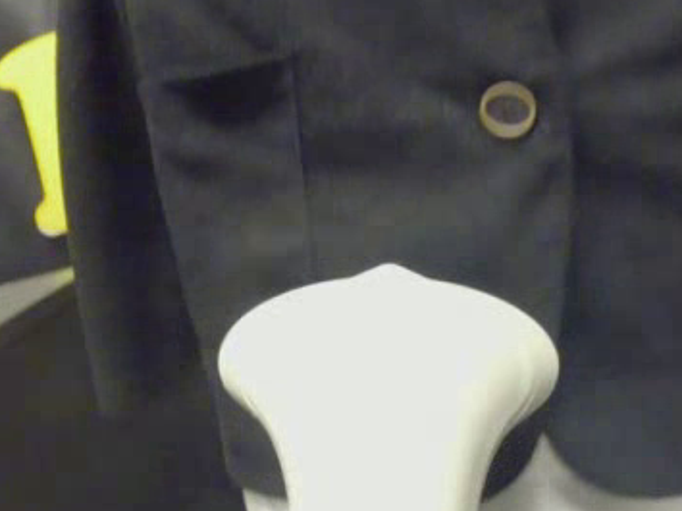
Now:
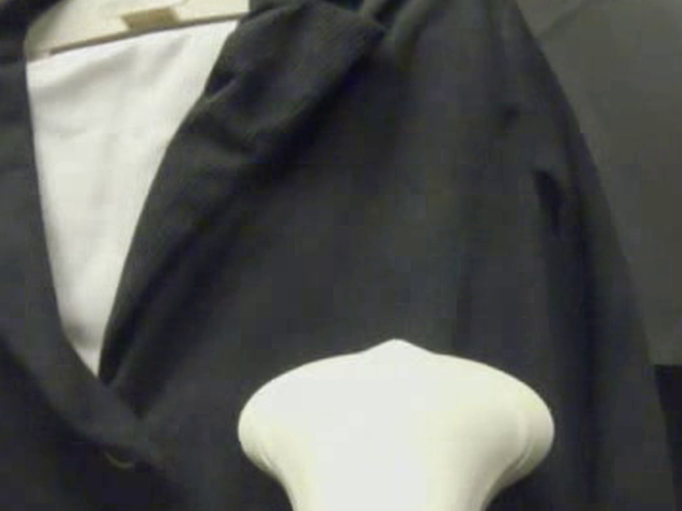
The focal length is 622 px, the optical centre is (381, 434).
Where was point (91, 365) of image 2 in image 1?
out of view
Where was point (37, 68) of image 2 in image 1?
out of view
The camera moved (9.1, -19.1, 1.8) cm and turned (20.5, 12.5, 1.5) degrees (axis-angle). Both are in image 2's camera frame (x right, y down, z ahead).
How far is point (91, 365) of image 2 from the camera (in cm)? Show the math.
Match in image 1: out of view, so can't triangulate
Depth by eye: about 23.5 cm
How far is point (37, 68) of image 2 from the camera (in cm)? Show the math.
Match in image 1: out of view, so can't triangulate
Depth by eye: about 22.7 cm
